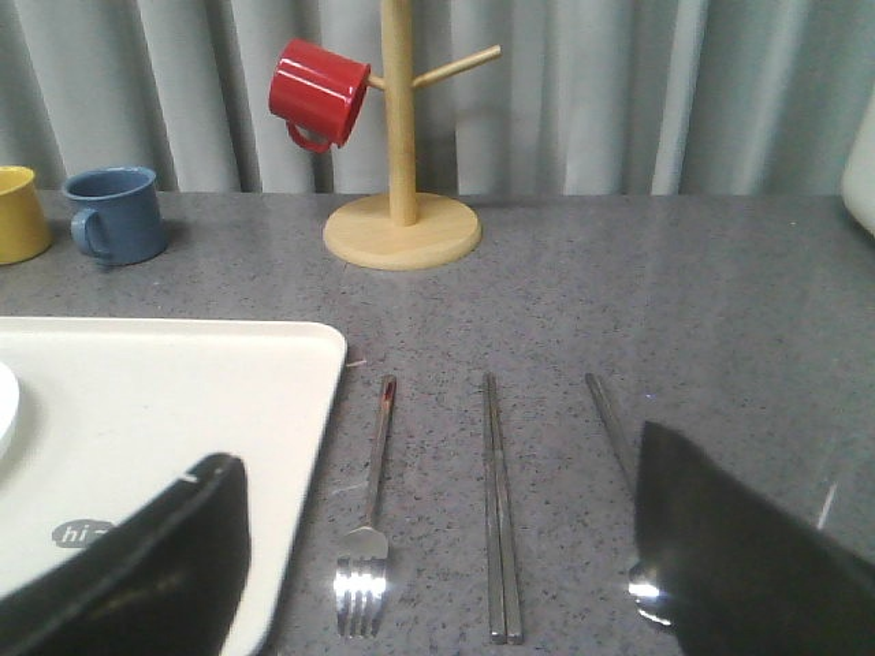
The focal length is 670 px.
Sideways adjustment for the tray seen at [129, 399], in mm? 202 millimetres left, roughly.
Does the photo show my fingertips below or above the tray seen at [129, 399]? The fingertips appear below the tray seen at [129, 399] in the photo.
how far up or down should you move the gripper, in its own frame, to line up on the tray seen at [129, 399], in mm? For the arm to point straight at the tray seen at [129, 399], its up/down shift in the end effector's frame is 136 millimetres down.
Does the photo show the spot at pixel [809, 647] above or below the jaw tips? In the photo, the spot at pixel [809, 647] is below the jaw tips.
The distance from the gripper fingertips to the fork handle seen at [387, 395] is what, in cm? 32.3 centimetres.
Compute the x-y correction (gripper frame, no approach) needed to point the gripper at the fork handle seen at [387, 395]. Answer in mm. The gripper should go 35 millimetres left and 133 millimetres down.
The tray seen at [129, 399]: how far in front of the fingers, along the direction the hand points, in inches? Close to 11.4 inches.
